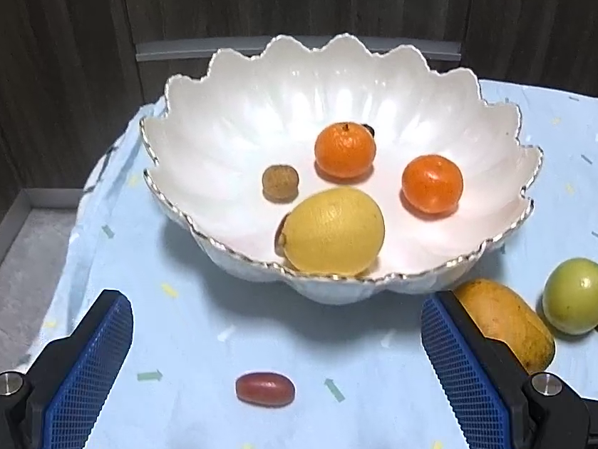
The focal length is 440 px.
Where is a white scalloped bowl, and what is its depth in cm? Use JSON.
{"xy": [259, 111], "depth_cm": 39.1}
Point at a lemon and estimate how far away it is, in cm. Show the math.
Location: (335, 233)
Edges: (280, 231), (384, 231)
Span in the image = 384 - 280 = 104 px
Real span ≈ 6.0 cm
Distance from the camera = focal length × real span / span in the image = 440 × 6.0 / 104 = 25.4 cm
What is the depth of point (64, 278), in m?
0.266
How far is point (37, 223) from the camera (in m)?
0.999
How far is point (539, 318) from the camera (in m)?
0.217
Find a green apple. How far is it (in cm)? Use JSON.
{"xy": [576, 294], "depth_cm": 21.0}
